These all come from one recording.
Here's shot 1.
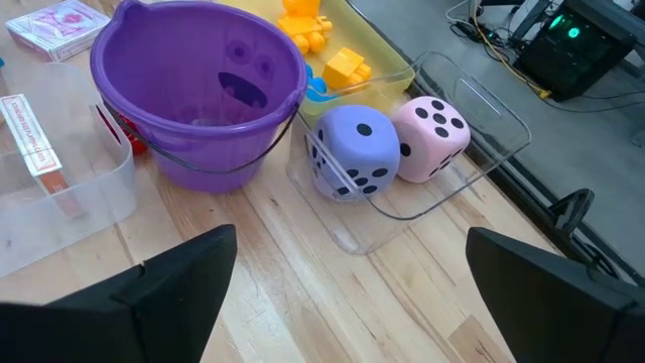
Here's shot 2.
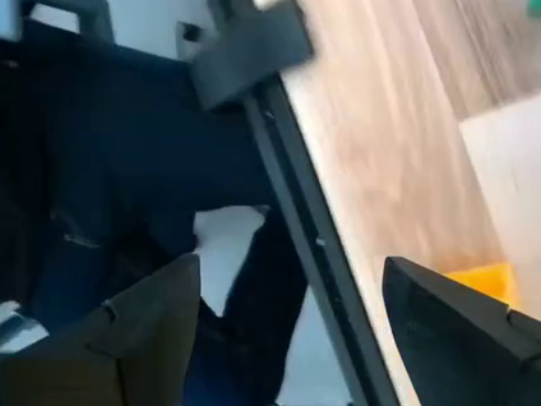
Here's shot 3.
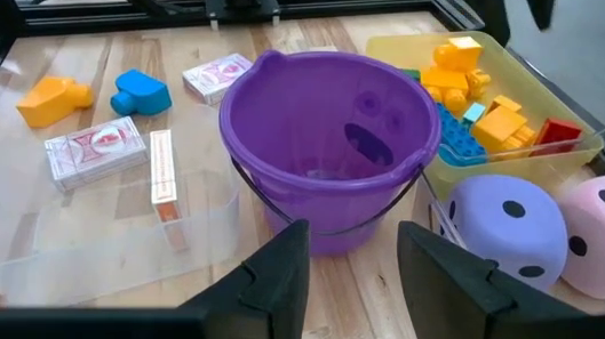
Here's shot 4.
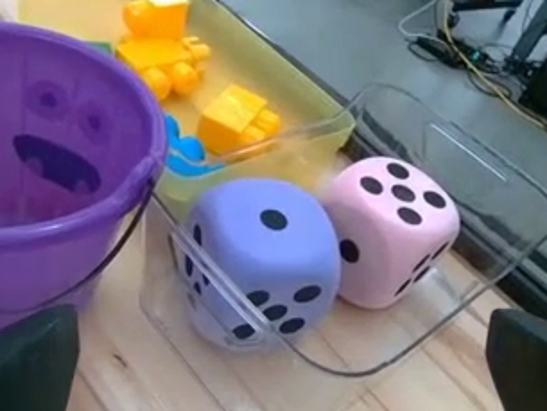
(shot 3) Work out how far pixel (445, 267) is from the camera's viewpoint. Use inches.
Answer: 2.9 inches
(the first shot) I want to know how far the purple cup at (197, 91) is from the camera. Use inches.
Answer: 14.3 inches
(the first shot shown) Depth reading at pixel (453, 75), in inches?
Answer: 17.1 inches
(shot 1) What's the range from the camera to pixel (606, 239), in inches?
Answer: 67.9 inches
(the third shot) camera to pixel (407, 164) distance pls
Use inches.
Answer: 9.2 inches
